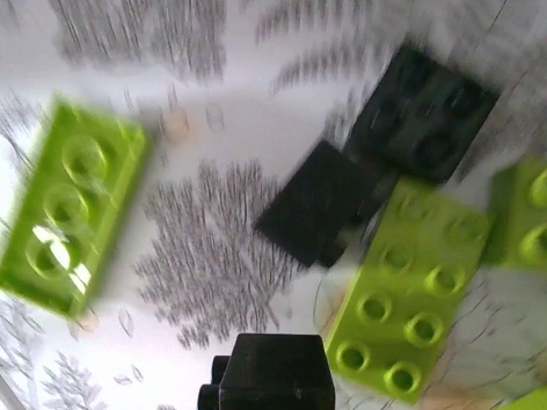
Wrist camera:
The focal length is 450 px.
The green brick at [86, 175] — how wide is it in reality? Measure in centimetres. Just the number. 3.1
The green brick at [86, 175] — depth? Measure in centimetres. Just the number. 14.3
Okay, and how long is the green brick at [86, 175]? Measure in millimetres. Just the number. 63
